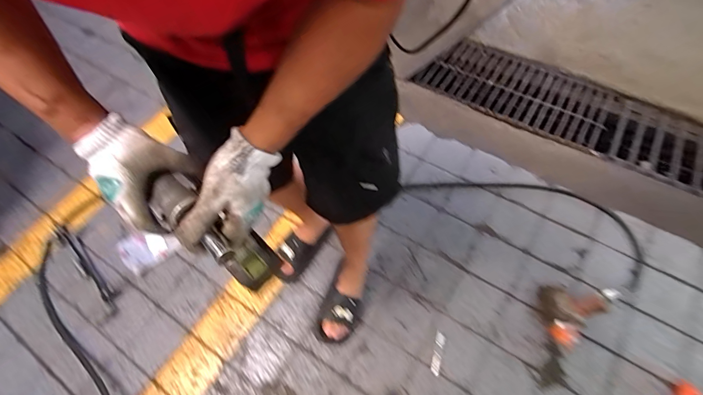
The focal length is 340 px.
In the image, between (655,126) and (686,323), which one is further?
(655,126)

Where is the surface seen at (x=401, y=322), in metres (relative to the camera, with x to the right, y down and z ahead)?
(0.150, 0.378, 1.043)

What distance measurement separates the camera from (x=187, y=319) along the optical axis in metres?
1.091

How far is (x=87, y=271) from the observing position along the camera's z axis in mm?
1166

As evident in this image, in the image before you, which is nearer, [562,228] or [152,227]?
[152,227]

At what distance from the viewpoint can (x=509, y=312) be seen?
1039mm

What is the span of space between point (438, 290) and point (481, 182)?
1.463ft

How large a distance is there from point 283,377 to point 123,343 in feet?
1.718

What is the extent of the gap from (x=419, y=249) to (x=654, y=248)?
75.0 cm

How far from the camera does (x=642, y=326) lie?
39.75 inches

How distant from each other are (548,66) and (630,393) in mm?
1353

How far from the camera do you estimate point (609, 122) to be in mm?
1546

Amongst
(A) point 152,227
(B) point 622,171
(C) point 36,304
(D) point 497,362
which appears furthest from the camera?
(B) point 622,171

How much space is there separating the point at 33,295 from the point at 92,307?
0.231 meters

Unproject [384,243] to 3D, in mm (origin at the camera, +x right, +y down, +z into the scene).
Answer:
(114, 158, 1174)

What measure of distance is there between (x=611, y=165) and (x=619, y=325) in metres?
0.641

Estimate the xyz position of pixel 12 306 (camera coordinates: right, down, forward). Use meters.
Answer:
(-1.128, 0.363, 1.147)

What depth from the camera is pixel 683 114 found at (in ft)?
4.927

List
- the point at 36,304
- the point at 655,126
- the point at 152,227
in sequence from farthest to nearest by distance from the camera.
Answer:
the point at 655,126
the point at 36,304
the point at 152,227

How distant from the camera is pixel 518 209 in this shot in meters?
1.188

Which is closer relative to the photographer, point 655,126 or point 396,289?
point 396,289

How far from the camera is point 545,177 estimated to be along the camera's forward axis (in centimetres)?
132.1

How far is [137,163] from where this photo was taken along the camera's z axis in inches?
16.56
